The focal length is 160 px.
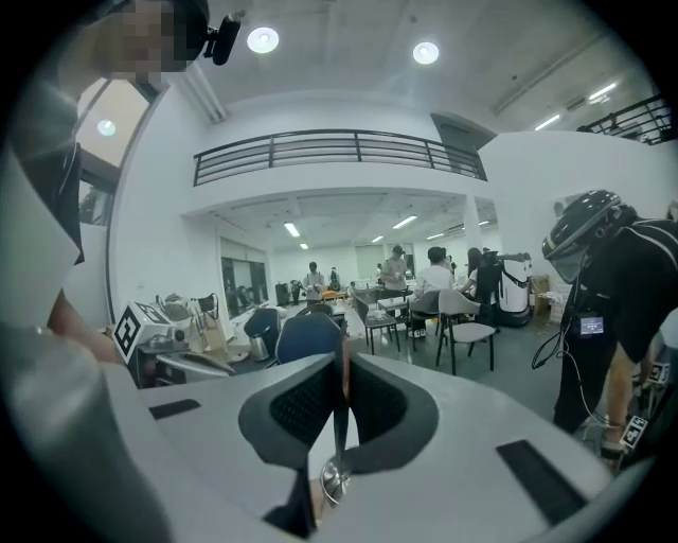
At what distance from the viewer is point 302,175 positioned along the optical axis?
238.9 centimetres

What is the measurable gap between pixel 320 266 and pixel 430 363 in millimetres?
5790

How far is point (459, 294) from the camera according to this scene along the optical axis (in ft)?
5.106

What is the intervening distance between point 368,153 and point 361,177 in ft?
2.716

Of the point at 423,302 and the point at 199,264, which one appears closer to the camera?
the point at 423,302

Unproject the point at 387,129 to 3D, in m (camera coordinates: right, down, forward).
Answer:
(1.083, -3.421, 2.975)

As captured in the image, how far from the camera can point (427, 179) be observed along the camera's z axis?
267.7 cm

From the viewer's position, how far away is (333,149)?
265.4 centimetres

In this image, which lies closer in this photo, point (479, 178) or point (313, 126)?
point (313, 126)

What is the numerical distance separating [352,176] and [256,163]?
185.5 centimetres

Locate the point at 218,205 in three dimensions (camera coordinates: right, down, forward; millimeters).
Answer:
(-2154, -1208, 2286)

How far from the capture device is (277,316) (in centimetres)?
147.2

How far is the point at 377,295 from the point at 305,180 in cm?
419.2

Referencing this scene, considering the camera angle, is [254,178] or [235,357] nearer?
[235,357]

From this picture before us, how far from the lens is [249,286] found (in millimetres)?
5370

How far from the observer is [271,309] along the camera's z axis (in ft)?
5.118

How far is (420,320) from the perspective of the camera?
7.477 ft
